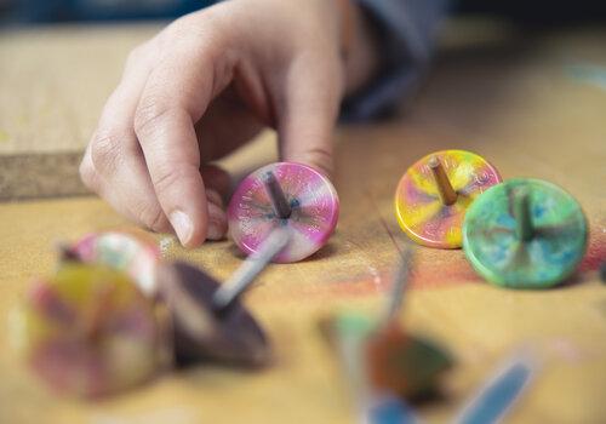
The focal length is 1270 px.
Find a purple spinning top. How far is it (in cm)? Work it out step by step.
Position in the image: (284, 210)
Edges: (228, 213), (338, 205)
Span in the image = sqrt((338 - 228)**2 + (213 - 205)**2) = 110 px
True span ~ 3.8 cm
Distance from the camera = focal length * true span / span in the image = 1270 * 3.8 / 110 = 43.9 cm
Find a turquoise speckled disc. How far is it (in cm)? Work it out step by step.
Position in the image: (532, 252)
Edges: (463, 236), (586, 234)
Span in the image = sqrt((586 - 463)**2 + (236 - 234)**2) = 123 px
True span ~ 3.9 cm
Distance from the camera = focal length * true span / span in the image = 1270 * 3.9 / 123 = 40.3 cm
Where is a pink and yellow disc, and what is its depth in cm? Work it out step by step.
Position in the image: (90, 332)
Edges: (19, 310), (166, 356)
Span in the image = sqrt((166 - 19)**2 + (356 - 310)**2) = 154 px
True span ~ 4.2 cm
Distance from the camera = focal length * true span / span in the image = 1270 * 4.2 / 154 = 34.6 cm
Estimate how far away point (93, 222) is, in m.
0.503
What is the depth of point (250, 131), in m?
0.558
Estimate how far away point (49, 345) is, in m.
0.344
